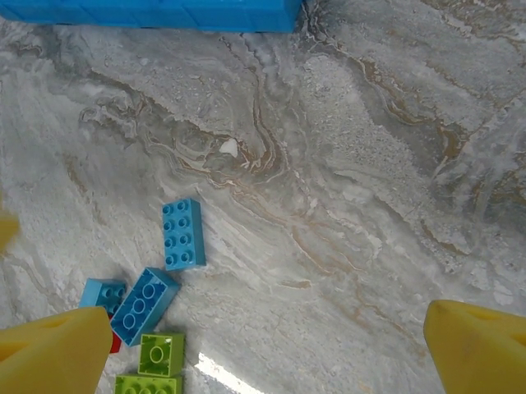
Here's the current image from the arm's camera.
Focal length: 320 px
To bring the tool in line with the light blue brick @ (x=141, y=311), nudge it left.
From the fingertips, the distance to the square green brick @ (x=161, y=359) comes to 22.1 centimetres.
The approach depth from the fingertips to the lime green brick @ (x=130, y=382) is about 11.9 centimetres.
Centering the claw on the lime green brick @ (x=130, y=382) means moving it 12.1 centimetres to the left and 20.0 centimetres down.
